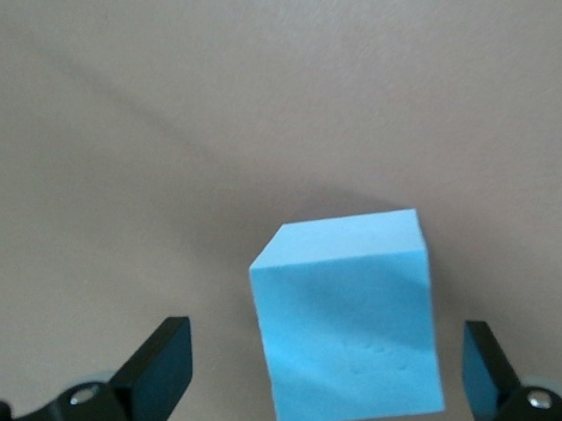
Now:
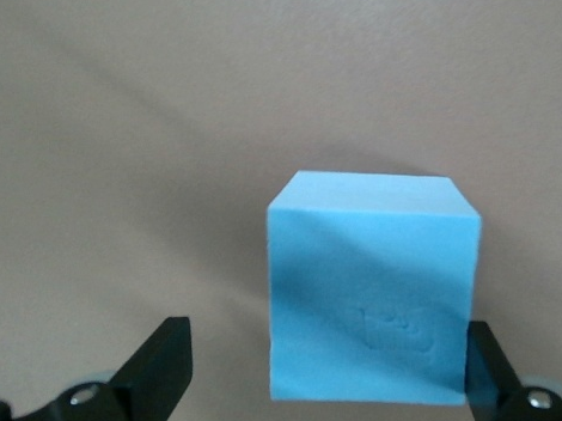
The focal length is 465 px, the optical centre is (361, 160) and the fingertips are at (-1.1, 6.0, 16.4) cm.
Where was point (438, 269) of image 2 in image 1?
[399, 299]
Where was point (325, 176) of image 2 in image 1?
[304, 226]
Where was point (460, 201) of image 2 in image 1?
[415, 235]
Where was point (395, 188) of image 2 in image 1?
[366, 228]
